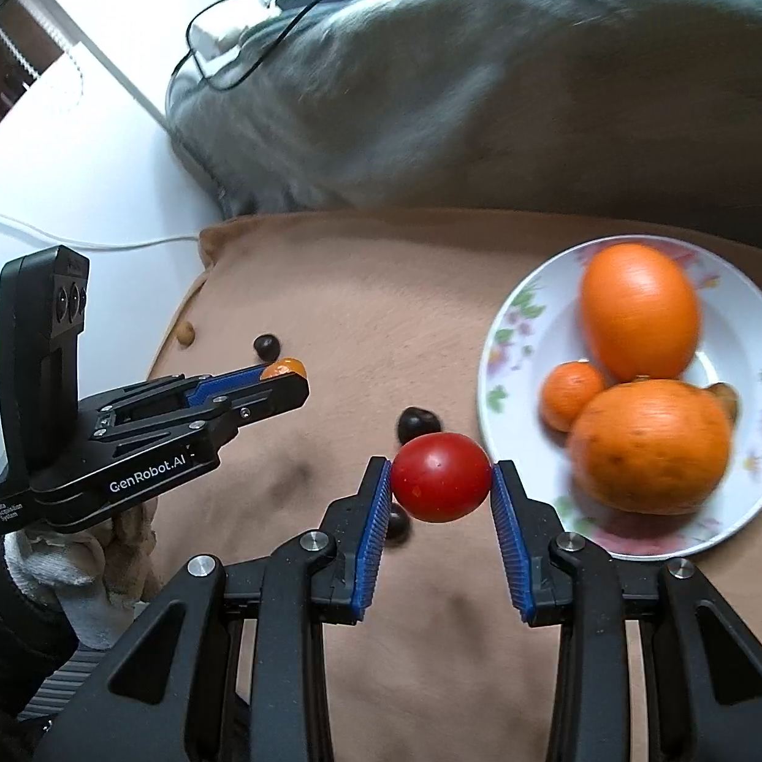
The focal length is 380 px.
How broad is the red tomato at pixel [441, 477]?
3.0 centimetres.

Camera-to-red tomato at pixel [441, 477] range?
10.6 centimetres.

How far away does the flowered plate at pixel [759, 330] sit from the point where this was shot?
15.2 centimetres.

